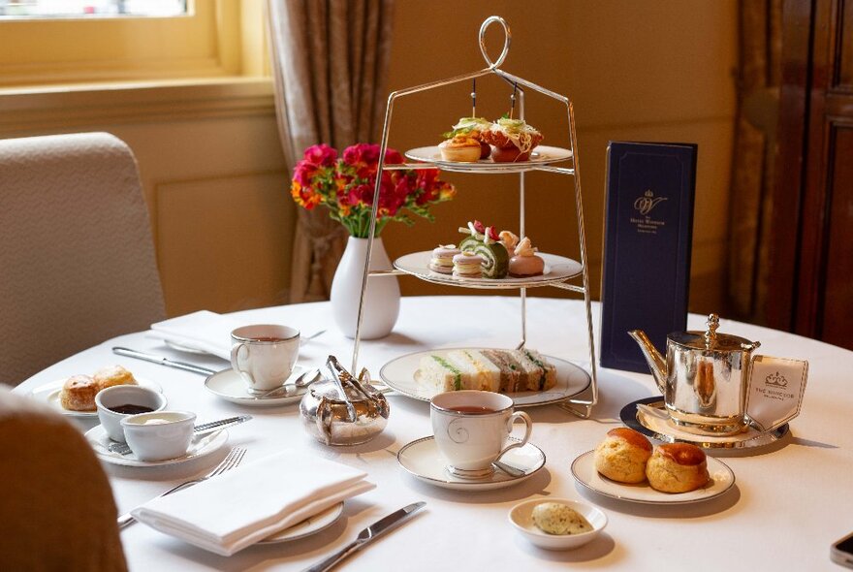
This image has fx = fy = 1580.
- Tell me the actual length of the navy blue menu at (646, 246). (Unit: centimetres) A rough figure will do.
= 28
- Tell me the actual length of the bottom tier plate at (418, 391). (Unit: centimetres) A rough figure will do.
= 26
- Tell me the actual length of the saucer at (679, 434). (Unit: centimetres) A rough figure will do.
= 18
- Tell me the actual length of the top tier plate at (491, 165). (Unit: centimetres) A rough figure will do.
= 20
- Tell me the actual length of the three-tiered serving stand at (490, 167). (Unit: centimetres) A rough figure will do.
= 48
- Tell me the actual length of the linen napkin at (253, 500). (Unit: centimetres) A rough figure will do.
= 23
